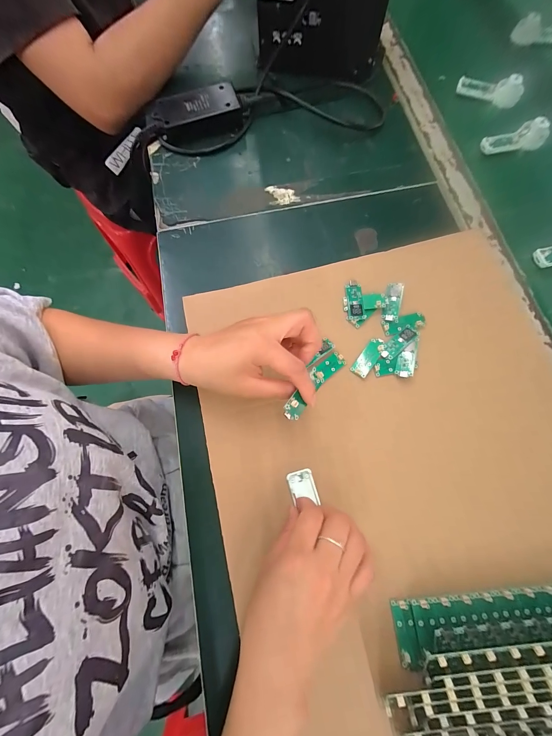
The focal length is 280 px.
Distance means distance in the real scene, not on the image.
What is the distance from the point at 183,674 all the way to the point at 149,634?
0.228 m

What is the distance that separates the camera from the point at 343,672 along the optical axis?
0.242 meters

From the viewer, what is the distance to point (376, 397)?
1.066 feet

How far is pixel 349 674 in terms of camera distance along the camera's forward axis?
242mm

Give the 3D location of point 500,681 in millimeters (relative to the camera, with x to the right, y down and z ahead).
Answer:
(167, 233, 210)

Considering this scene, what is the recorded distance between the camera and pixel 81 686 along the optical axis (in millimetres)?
161

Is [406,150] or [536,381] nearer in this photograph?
[536,381]

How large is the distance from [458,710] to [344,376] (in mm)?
271

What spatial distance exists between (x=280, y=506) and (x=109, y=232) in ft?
2.938

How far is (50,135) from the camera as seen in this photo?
0.533 m

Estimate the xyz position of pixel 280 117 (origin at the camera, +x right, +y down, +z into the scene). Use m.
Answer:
(0.007, -0.376, 0.425)

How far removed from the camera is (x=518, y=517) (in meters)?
0.295

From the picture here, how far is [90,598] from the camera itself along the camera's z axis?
0.180 meters

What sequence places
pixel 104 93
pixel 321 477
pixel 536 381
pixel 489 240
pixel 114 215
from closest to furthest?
pixel 321 477, pixel 536 381, pixel 489 240, pixel 104 93, pixel 114 215

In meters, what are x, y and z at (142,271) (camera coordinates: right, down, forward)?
(-0.443, -0.320, 0.939)

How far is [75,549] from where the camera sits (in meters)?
0.181

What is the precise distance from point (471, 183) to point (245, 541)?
0.547 metres

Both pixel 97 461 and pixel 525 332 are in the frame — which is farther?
pixel 525 332

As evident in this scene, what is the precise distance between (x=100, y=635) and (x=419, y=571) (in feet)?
0.885

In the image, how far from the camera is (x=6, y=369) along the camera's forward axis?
0.216 meters

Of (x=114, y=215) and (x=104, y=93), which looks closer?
(x=104, y=93)

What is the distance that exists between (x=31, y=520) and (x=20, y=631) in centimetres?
5.2

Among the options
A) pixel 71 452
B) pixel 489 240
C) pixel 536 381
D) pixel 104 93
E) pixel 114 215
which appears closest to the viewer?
pixel 71 452
